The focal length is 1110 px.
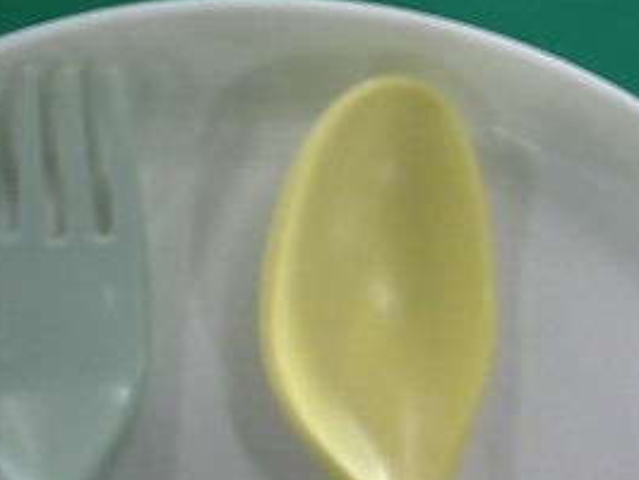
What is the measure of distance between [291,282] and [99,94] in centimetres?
3.5

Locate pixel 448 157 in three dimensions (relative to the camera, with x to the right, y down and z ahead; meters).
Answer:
(0.017, -0.011, 0.148)

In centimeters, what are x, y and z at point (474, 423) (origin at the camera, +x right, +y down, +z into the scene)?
(2.2, 2.6, 16.0)

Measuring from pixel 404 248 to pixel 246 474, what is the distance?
0.130 feet

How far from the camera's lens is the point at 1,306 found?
0.496 feet

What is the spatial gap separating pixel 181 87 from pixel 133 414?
45 millimetres

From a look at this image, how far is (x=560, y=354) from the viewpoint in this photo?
0.521 feet

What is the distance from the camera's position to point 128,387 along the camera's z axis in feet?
0.505

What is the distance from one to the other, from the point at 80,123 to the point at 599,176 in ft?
0.230

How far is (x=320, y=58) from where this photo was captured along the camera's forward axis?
144 millimetres

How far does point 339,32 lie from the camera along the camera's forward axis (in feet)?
0.460

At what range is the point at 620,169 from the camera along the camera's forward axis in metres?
0.149

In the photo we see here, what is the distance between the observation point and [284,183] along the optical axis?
0.153 m

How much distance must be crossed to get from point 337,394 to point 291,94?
4.0 centimetres

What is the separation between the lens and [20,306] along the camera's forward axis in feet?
0.496

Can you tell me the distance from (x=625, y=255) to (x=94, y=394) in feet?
0.246

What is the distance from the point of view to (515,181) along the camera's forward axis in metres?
0.154

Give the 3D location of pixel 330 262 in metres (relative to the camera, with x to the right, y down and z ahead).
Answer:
(0.001, 0.003, 0.149)
